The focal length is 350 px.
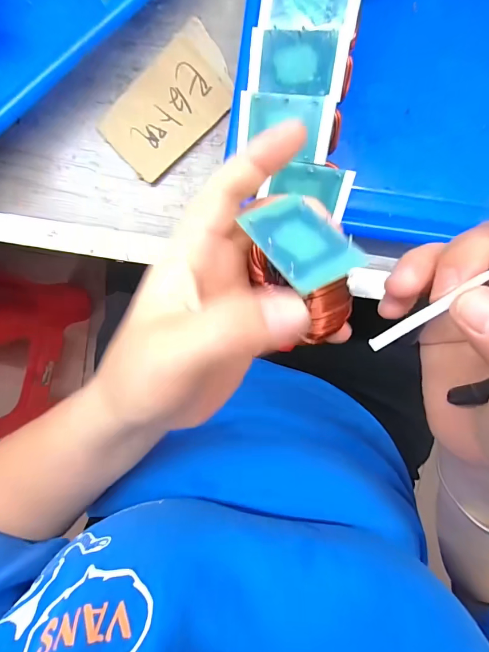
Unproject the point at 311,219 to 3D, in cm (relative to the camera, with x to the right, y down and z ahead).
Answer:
(2.7, -4.3, 14.4)

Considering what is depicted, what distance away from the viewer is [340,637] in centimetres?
15.5

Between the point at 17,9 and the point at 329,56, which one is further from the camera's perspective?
the point at 17,9

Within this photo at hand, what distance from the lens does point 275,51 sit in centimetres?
18.1

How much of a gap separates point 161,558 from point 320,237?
0.524ft

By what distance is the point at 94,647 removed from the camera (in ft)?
0.440

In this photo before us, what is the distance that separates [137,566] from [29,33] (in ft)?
1.057

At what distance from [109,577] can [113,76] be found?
0.953ft

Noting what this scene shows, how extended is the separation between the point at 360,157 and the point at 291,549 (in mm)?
243

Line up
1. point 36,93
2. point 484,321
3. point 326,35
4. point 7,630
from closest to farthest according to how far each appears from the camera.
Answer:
point 484,321
point 7,630
point 326,35
point 36,93

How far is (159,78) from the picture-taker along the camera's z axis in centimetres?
23.2

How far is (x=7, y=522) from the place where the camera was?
21.5cm

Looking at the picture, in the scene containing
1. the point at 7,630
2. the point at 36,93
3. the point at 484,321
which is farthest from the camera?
the point at 36,93

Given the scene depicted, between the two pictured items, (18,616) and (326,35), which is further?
(326,35)

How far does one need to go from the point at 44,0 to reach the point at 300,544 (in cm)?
36.4

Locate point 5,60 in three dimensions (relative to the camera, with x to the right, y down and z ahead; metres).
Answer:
(-0.158, -0.175, 0.233)

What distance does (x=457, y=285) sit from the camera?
0.120 metres

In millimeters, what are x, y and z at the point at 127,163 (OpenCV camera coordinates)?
(-80, -111, 240)

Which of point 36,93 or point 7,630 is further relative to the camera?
point 36,93

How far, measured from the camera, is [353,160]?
239 millimetres

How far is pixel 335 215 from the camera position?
197mm

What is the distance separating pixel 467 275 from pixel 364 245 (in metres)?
0.104

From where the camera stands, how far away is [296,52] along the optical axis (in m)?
0.179
